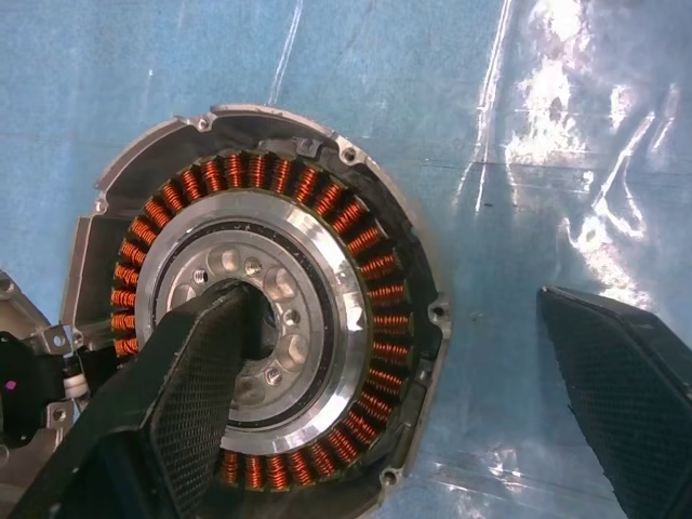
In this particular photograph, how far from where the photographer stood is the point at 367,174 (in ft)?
0.29

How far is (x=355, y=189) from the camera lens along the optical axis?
0.294 ft

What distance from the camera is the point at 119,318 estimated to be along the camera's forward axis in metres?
0.11

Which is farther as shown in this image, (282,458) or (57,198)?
(57,198)

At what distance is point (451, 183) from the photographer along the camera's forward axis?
0.11 meters

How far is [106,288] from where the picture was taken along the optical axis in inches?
4.39

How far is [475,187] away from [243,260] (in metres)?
0.06

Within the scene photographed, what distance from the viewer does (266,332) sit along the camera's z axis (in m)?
0.10

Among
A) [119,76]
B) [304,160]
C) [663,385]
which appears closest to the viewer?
[663,385]

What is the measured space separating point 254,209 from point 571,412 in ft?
0.29

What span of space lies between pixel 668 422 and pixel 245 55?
0.426ft

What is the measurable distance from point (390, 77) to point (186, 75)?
6.5 cm

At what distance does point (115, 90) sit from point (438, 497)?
160mm

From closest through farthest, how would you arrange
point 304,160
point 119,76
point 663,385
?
point 663,385 < point 304,160 < point 119,76

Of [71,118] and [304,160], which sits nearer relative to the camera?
[304,160]

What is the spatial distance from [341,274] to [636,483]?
0.208 feet

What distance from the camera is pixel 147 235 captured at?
105mm

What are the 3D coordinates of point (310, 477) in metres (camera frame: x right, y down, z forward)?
(-0.008, 0.050, 0.097)

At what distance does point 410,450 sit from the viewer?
0.289 feet

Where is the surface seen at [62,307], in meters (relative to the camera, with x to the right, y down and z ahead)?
(-0.072, 0.012, 0.108)

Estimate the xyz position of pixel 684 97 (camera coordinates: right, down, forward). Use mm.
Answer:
(76, -37, 93)

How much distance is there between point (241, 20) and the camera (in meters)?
0.12
